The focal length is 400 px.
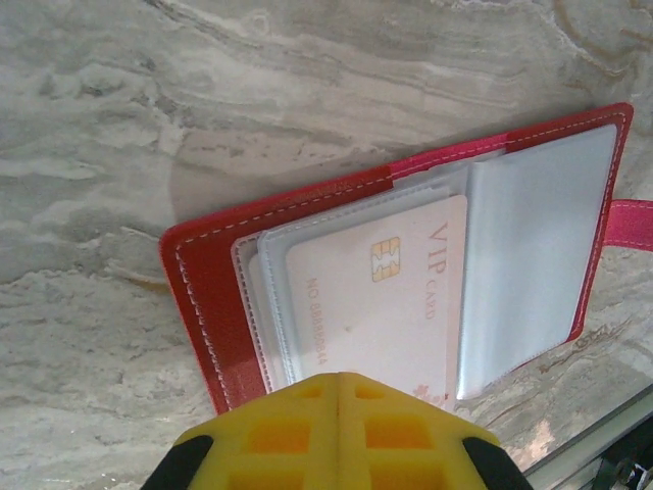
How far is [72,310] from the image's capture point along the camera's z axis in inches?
3.27

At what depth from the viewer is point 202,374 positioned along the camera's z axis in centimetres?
9.8

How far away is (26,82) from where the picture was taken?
6.6 centimetres

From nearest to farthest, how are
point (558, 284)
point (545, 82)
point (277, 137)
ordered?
1. point (277, 137)
2. point (545, 82)
3. point (558, 284)

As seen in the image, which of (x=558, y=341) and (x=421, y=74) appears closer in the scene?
(x=421, y=74)

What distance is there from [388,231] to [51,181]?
73 millimetres

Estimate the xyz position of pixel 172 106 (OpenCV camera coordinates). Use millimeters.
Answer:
(-31, -27, 78)

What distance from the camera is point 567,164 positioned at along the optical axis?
13.0 centimetres

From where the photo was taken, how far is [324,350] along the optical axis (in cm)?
10.8

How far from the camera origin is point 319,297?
3.97 inches

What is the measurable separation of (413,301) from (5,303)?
0.314ft

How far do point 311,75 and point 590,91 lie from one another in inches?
4.10

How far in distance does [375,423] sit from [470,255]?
6.9 cm

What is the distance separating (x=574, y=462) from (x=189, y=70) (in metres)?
0.333

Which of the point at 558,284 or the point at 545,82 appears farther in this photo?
the point at 558,284

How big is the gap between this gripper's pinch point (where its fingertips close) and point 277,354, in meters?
0.020

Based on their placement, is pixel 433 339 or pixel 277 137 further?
pixel 433 339

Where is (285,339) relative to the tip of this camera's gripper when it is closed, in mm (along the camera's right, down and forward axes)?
(-13, -11, 9)

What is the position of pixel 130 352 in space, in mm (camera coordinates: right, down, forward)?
(-47, 25, 92)

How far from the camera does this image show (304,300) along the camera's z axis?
9.9 cm

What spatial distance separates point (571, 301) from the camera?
16.4cm

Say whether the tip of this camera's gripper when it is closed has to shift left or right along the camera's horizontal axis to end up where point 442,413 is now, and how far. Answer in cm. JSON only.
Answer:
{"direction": "right", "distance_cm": 1.8}

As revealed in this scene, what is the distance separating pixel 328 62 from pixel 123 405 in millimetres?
94

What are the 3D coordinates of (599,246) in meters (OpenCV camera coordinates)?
(0.107, 0.000, 0.159)

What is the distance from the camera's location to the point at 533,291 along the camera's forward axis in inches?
5.79

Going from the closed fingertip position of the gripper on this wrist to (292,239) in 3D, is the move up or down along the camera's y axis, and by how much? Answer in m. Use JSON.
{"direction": "up", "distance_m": 0.036}

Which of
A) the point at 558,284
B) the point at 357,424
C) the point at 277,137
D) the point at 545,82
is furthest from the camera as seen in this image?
the point at 558,284
